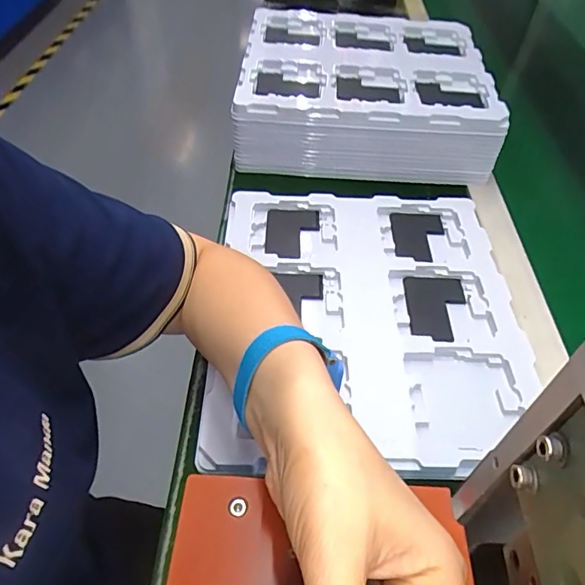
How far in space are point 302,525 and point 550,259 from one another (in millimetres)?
961

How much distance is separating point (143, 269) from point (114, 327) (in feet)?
0.14

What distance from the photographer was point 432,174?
0.60 m

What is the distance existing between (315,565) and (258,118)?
507 millimetres

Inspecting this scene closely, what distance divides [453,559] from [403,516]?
0.02 meters

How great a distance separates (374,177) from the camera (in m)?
0.61

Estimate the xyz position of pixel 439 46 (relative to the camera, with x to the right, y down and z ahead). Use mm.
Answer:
(209, -349, 689)

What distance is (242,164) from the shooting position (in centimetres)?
62.7

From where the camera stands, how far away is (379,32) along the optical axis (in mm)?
724

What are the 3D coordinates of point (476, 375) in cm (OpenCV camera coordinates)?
(16.3, 7.4, 43.2)

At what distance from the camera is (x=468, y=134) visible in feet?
1.83

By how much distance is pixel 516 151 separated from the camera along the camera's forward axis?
83.4 cm

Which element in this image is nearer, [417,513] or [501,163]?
[417,513]

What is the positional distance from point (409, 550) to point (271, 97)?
524 millimetres

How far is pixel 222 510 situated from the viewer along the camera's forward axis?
0.24m

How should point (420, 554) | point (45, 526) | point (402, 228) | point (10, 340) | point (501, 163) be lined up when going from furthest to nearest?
point (501, 163)
point (402, 228)
point (10, 340)
point (45, 526)
point (420, 554)

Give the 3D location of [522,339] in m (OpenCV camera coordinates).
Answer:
(0.202, 0.041, 0.427)

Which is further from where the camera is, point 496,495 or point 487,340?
point 487,340

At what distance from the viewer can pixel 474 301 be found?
46.9 cm

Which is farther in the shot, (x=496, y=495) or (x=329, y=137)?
(x=329, y=137)

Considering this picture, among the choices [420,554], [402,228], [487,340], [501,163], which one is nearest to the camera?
[420,554]

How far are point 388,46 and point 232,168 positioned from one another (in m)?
0.29

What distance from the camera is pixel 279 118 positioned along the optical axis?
1.869 ft
